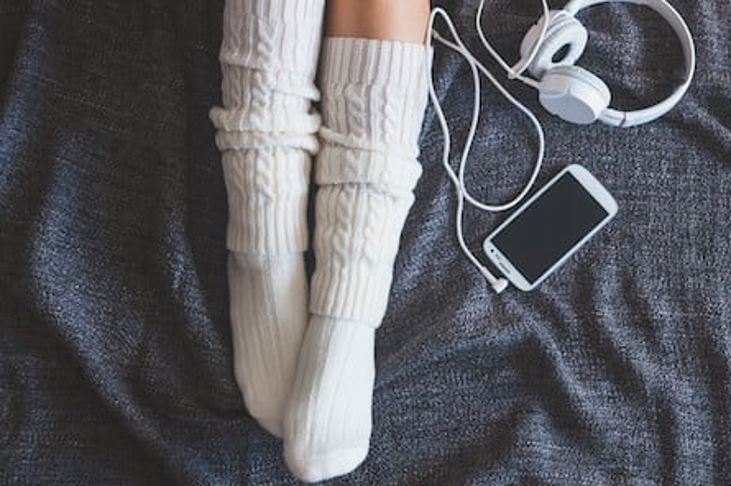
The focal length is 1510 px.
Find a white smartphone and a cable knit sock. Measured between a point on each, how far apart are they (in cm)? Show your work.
White smartphone: at (549, 227), depth ≈ 159.5 cm
Cable knit sock: at (268, 171), depth ≈ 151.5 cm
Offset in the image plane ≈ 29.2 cm
Depth offset = 159.5 − 151.5 = 8.0 cm
Distance = √(offset in the image plane² + depth offset²) = √(29.2² + 8.0²) = 30.3 cm
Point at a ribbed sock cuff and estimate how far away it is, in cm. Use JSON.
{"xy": [367, 169], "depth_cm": 151.7}
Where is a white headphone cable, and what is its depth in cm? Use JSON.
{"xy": [475, 115], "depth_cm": 160.9}
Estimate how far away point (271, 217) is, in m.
1.519
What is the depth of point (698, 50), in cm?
164.1
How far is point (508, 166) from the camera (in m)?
1.619
